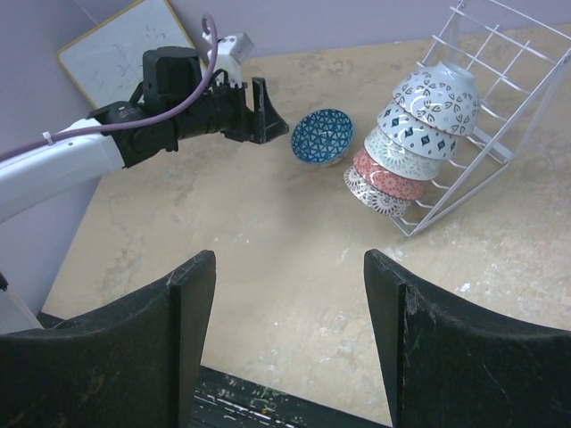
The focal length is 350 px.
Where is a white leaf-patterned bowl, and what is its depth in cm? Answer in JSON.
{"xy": [439, 94], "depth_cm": 40.4}
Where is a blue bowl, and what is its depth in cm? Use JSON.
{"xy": [322, 138], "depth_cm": 64.7}
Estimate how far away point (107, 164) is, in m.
0.415
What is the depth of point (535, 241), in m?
0.492
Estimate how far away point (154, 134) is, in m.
0.439
